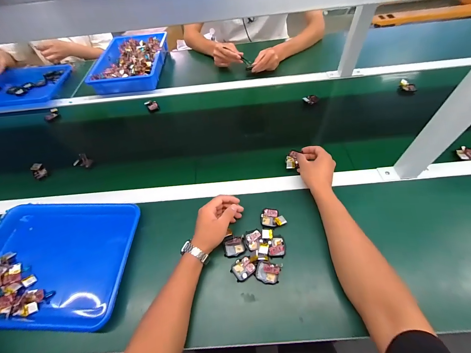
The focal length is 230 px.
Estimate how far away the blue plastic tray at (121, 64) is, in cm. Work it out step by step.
Edge pixels: (90, 69), (162, 69)
Actual size ≈ 29.5 cm
Size in the image = 162 − 90 = 72 px
Depth = focal length × actual size ÷ size in the image = 230 × 29.5 ÷ 72 = 94.2 cm
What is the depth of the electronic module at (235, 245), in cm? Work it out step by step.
Edge pixels: (223, 247), (245, 247)
Actual size ≈ 4.7 cm
Size in the image = 245 − 223 = 22 px
Depth = focal length × actual size ÷ size in the image = 230 × 4.7 ÷ 22 = 49.1 cm
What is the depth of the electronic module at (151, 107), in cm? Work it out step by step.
Edge pixels: (148, 100), (155, 112)
Actual size ≈ 4.7 cm
Size in the image = √((155 − 148)² + (112 − 100)²) = 14 px
Depth = focal length × actual size ÷ size in the image = 230 × 4.7 ÷ 14 = 77.2 cm
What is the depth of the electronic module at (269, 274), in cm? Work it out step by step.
Edge pixels: (256, 270), (278, 276)
Actual size ≈ 4.6 cm
Size in the image = √((278 − 256)² + (276 − 270)²) = 23 px
Depth = focal length × actual size ÷ size in the image = 230 × 4.6 ÷ 23 = 46.0 cm
